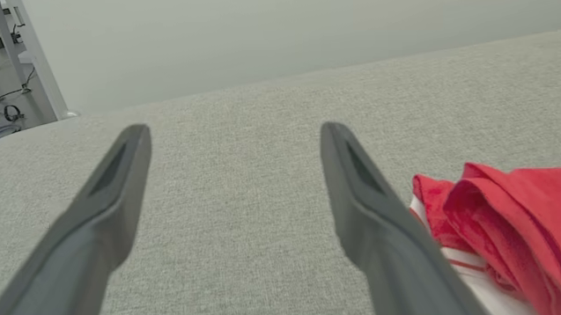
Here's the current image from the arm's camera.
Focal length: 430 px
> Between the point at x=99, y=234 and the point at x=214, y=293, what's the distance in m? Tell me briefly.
~0.203 m
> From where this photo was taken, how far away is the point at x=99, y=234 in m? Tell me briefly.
Looks like 0.075 m.
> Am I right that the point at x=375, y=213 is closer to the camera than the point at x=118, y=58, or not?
Yes
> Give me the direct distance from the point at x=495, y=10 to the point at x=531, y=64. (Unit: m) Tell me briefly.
approx 0.318 m
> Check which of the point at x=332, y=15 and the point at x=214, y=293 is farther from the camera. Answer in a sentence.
The point at x=332, y=15 is the farther one.
